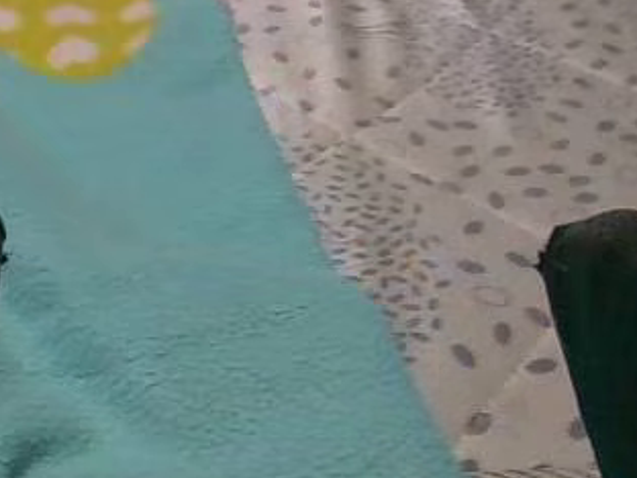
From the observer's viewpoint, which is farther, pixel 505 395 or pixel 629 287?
pixel 505 395

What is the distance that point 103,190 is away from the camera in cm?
25.7

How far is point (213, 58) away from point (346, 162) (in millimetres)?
73

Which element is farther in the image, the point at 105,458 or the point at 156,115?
the point at 156,115

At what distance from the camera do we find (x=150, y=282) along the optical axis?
0.230 metres

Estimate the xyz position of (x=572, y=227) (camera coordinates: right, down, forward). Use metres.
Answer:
(0.030, -0.001, 0.101)

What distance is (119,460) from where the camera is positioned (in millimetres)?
187

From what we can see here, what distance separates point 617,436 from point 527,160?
21.9 cm

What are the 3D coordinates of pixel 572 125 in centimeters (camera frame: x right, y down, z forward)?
(9.4, -4.3, 31.8)

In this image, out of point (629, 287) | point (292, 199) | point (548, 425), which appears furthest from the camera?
point (292, 199)

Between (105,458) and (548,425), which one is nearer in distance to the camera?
(105,458)

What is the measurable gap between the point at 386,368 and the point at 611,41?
0.688 ft

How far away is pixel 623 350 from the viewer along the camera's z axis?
0.294ft

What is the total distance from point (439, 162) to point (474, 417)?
0.339ft

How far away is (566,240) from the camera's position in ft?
0.330

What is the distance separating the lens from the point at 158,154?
27.4 cm

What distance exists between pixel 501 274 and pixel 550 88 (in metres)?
0.107

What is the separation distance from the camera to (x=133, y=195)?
257 millimetres

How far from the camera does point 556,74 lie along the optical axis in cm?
34.1

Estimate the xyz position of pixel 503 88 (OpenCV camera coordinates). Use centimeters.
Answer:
(7.2, -5.9, 33.2)

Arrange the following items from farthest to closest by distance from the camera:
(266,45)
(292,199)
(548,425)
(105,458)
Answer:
(266,45) → (292,199) → (548,425) → (105,458)

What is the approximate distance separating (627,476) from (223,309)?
0.148 meters

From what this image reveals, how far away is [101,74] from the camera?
0.302 metres
